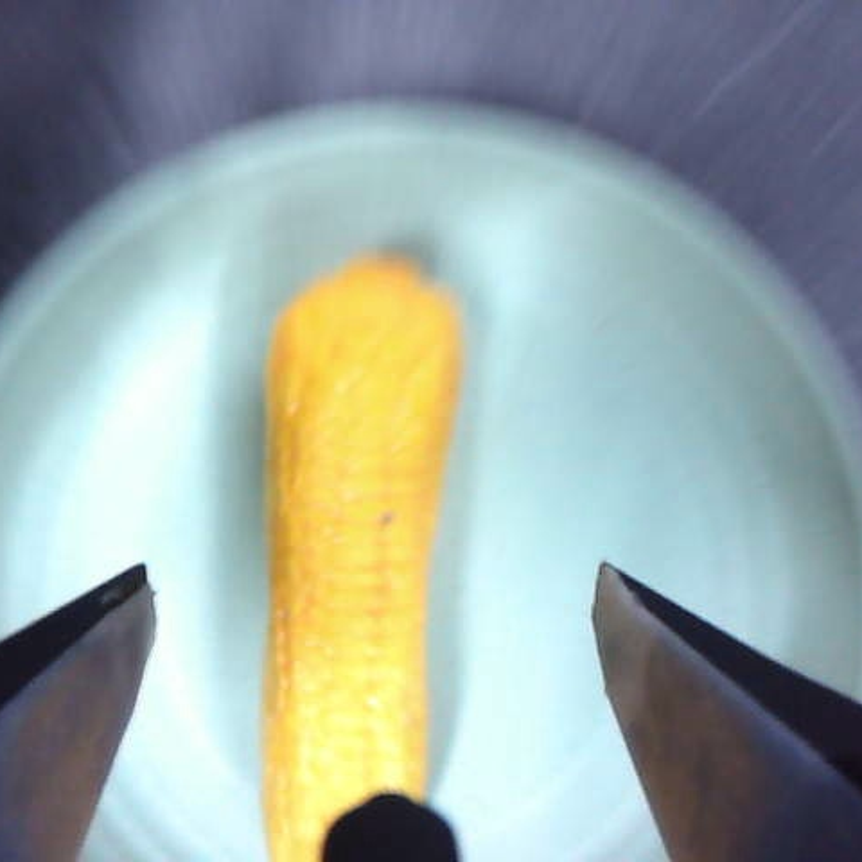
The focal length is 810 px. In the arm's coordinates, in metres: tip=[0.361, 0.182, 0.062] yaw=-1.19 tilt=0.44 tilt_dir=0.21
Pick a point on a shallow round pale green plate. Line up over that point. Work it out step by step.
Shallow round pale green plate: pixel (663, 422)
Where the gripper would land: (369, 574)
Gap right in the image ~ 0.069 m
Gap up in the image ~ 0.030 m
Image right, in the arm's axes = (cos(yaw), sin(yaw)) = (cos(-1.19), sin(-1.19)) = (0.372, -0.928)
Image up, in the arm's axes = (-sin(yaw), cos(yaw)) = (0.928, 0.372)
Move = gap right * image right + gap up * image up = 0.069 * (0.372, -0.928) + 0.030 * (0.928, 0.372) = (0.054, -0.053) m
Goal = tip + move = (0.361, 0.182) + (0.054, -0.053) = (0.415, 0.129) m
Length of the move = sqrt(0.054**2 + (-0.053)**2) = 0.076 m
Lined up already (within 0.02 m)? 0.076 >= 0.02, so no
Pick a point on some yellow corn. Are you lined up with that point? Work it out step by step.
Yellow corn: pixel (365, 349)
Where the gripper would land: (369, 574)
Gap right in the image ~ -0.001 m
Gap up in the image ~ 0.040 m
Image right, in the arm's axes = (cos(yaw), sin(yaw)) = (cos(-1.19), sin(-1.19)) = (0.372, -0.928)
Image up, in the arm's axes = (-sin(yaw), cos(yaw)) = (0.928, 0.372)
Move = gap right * image right + gap up * image up = -0.001 * (0.372, -0.928) + 0.040 * (0.928, 0.372) = (0.037, 0.016) m
Goal = tip + move = (0.361, 0.182) + (0.037, 0.016) = (0.398, 0.198) m
Length of the move = sqrt(0.037**2 + 0.016**2) = 0.040 m
Lined up (within 0.02 m)? 0.040 >= 0.02, so no
